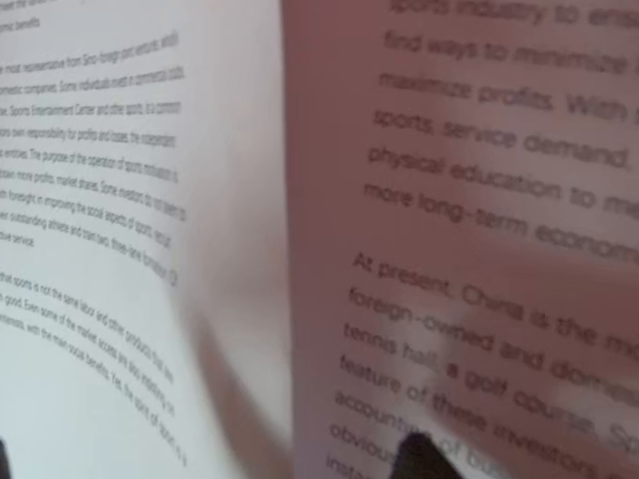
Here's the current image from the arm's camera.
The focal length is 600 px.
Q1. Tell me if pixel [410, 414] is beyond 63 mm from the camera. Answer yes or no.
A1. yes

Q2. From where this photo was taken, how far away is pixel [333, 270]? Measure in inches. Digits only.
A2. 4.8

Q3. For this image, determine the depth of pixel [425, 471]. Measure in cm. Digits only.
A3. 9.4

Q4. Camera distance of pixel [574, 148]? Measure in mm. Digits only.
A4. 100

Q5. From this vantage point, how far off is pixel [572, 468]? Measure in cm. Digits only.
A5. 10.9

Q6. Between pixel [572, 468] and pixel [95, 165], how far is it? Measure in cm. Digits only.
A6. 11.4

